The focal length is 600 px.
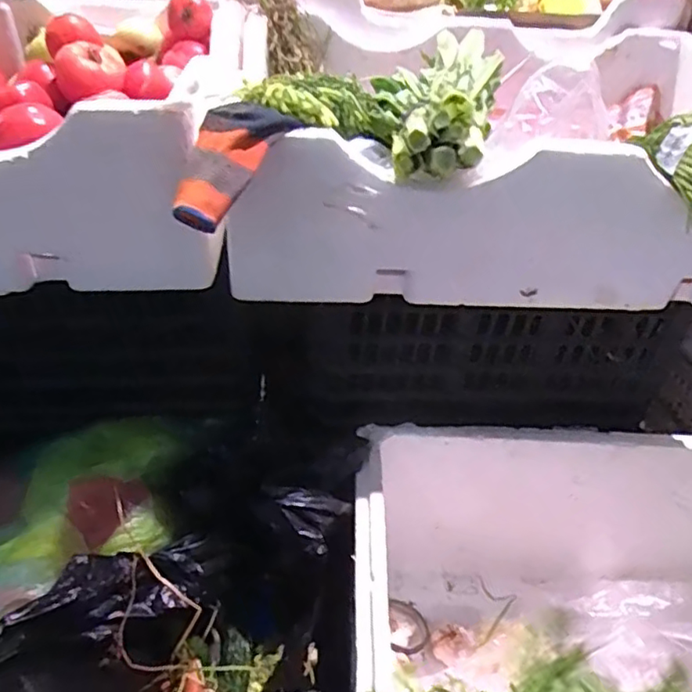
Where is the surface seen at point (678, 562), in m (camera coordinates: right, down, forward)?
(0.456, 0.297, 0.823)

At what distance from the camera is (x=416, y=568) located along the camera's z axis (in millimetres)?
883

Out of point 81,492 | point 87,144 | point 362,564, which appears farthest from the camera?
point 81,492

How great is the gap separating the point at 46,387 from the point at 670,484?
2.679ft

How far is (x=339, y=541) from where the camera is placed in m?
0.70

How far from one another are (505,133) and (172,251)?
285mm

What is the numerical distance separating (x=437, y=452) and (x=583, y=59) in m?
0.55

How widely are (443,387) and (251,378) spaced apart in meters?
0.26

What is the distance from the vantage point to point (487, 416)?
786 mm

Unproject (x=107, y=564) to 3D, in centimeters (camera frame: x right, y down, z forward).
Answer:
(-22.8, 20.8, 57.3)

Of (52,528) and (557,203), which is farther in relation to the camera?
(52,528)

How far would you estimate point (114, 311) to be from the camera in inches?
27.45

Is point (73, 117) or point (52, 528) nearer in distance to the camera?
point (73, 117)

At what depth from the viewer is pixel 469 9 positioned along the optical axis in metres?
0.77

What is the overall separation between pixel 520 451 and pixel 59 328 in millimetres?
589

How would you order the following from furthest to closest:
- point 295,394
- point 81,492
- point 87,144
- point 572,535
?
point 572,535 > point 295,394 > point 81,492 > point 87,144

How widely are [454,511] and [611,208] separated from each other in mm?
483

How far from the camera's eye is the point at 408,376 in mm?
732

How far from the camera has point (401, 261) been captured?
1.770 ft

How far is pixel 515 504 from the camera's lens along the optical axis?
823mm

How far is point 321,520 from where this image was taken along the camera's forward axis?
0.63 metres

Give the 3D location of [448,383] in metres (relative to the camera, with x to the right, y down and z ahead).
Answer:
(0.128, 0.047, 0.746)

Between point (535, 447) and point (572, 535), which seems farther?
point (572, 535)
